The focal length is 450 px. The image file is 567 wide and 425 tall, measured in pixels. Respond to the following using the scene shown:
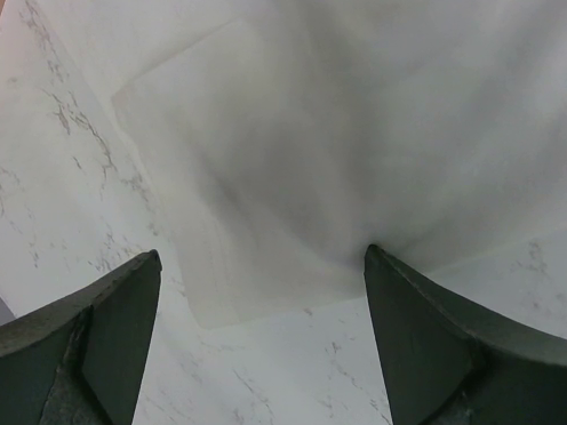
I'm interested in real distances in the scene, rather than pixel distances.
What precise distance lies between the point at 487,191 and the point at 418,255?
0.030 meters

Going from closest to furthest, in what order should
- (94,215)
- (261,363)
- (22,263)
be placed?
(261,363) < (94,215) < (22,263)

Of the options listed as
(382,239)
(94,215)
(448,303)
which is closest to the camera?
(448,303)

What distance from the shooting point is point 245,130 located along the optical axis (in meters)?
0.159

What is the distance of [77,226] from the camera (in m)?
0.246

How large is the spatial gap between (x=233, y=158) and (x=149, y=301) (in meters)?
0.060

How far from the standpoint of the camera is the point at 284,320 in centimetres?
19.0

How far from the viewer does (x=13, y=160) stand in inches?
10.05

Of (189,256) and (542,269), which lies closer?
(542,269)

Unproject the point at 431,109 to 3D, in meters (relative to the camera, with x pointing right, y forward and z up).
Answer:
(0.041, 0.124, 0.029)

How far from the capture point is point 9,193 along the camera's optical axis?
0.902 feet

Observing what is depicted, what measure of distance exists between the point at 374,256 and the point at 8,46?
0.667ft

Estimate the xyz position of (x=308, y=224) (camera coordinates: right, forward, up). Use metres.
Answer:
(0.009, 0.160, -0.004)

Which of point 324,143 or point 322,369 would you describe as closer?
point 324,143

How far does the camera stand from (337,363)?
7.25 inches

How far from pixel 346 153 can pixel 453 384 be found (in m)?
0.079

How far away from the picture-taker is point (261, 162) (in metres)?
0.160

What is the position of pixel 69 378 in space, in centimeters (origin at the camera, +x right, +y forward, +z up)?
(-3.9, 8.0, -3.0)

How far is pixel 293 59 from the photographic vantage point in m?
0.139

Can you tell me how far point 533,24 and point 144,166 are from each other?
0.151 metres

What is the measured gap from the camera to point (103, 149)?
20.7 cm

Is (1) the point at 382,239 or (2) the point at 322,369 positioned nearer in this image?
(1) the point at 382,239

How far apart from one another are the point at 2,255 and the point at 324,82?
29.2 cm
